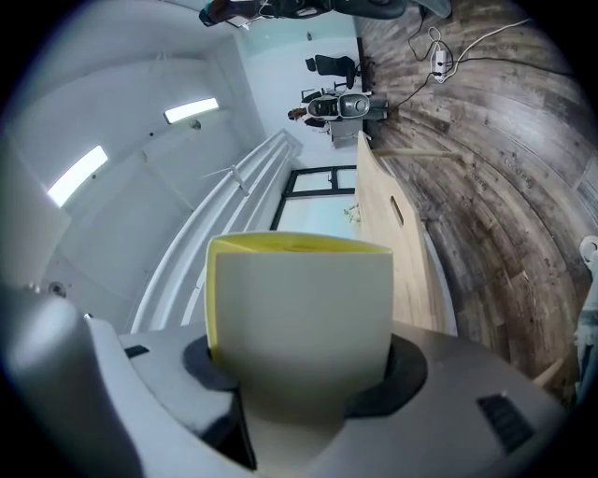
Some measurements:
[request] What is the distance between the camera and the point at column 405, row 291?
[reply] I'd estimate 30 centimeters.
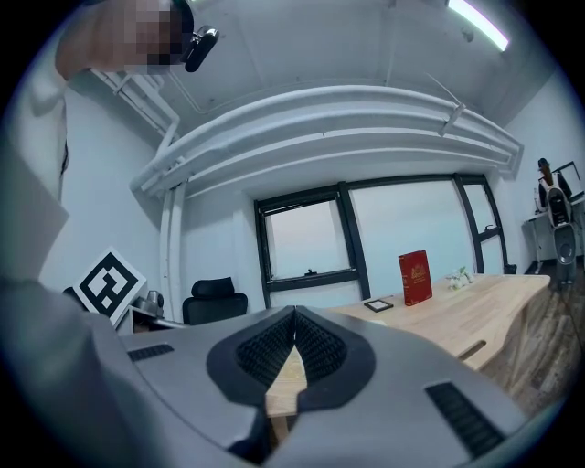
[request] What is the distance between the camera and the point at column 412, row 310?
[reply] I'd estimate 50 centimeters.
